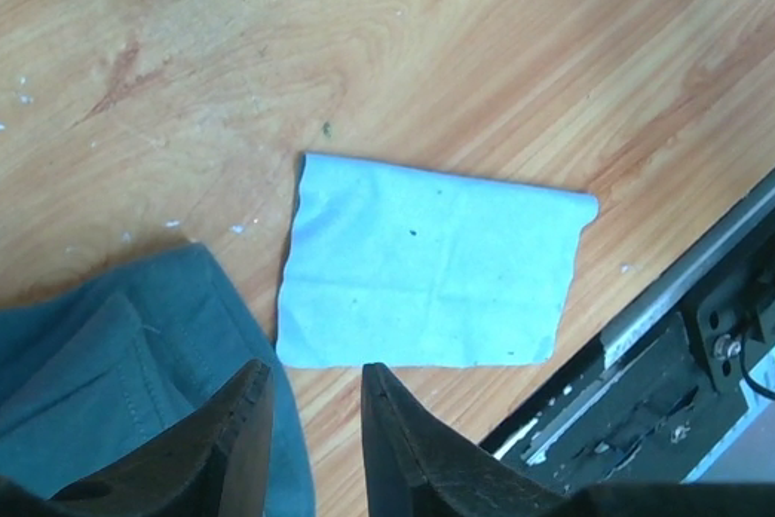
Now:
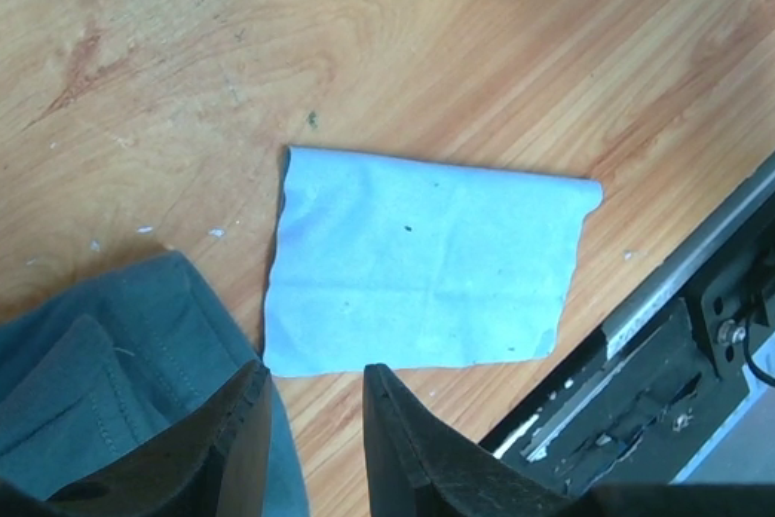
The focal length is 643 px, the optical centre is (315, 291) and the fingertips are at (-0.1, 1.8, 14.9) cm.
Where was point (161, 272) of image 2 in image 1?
[185, 262]
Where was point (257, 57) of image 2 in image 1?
[277, 71]
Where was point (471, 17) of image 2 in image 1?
[474, 40]
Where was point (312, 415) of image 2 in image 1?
[320, 405]
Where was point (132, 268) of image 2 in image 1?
[159, 257]
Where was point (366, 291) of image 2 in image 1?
[373, 290]
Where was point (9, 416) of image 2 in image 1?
[43, 384]
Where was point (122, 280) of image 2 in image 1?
[150, 267]
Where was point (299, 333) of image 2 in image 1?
[309, 326]
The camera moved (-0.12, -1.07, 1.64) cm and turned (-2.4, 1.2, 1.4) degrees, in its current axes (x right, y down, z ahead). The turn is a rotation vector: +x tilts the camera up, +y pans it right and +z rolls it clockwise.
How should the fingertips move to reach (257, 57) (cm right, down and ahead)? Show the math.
In image 1: (277, 71)
Lens distortion: small
With the camera's turn undone = (277, 71) rotated by (2.4, -1.2, -1.4) degrees = (257, 41)
Parallax in y = 41 - 57 = -16 px
Pixels from centre = 41 - 291 = -250 px
Depth = (focal length * move down - pixels from centre * move ahead) / parallax = (643 * (-1.07) - (-250) * 1.64) / (-16) = (-688.01 - (-410)) / (-16) = -278.01 / (-16) = 17.4 cm
Right of the camera = (x - centre x) * depth / focal length = (257 - 315) * 17.4 / 643 = -1.6 cm
Down from the camera = (y - centre y) * depth / focal length = (57 - 291) * 17.4 / 643 = -6.3 cm
Offset = (right, down, depth) - fingertips = (-1.6, -6.3, 17.4) - (-0.1, 1.8, 14.9) = (-1.5, -8.1, 2.5) cm
Between the fingers? no
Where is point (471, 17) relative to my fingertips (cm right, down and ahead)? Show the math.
In image 1: (474, 40)
Lens distortion: small
With the camera's turn undone = (474, 40) rotated by (2.4, -1.2, -1.4) degrees = (456, 6)
Parallax in x = 456 - 471 = -15 px
Pixels from centre = 456 - 315 = 141 px
Depth = (focal length * move right - pixels from centre * move ahead) / parallax = (643 * (-0.12) - 141 * 1.64) / (-15) = (-77.16 - 231.24) / (-15) = -308.4 / (-15) = 20.6 cm
Right of the camera = (x - centre x) * depth / focal length = (471 - 315) * 20.6 / 643 = 5.0 cm
Down from the camera = (y - centre y) * depth / focal length = (17 - 291) * 20.6 / 643 = -8.8 cm
Offset = (right, down, depth) - fingertips = (5.0, -8.8, 20.6) - (-0.1, 1.8, 14.9) = (5.1, -10.6, 5.7) cm
Between the fingers? no
